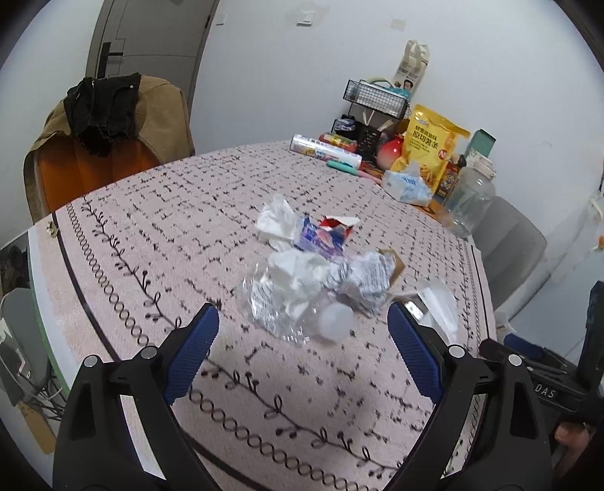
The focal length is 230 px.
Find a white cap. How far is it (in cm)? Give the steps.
Pixel: (334, 322)
Opposite edges: (326, 340), (343, 304)
Size in the image = √((343 − 326)² + (340 − 304)²) = 40 px
True size ≈ 3.2 cm
Depth = focal length × true size / size in the image = 230 × 3.2 / 40 = 18.4 cm
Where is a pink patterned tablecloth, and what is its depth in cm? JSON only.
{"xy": [158, 234], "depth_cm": 24.2}
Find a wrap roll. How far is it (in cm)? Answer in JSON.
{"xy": [324, 151], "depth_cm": 59.8}
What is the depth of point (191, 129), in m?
1.538
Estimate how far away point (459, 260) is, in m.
0.425
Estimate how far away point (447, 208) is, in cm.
53.1
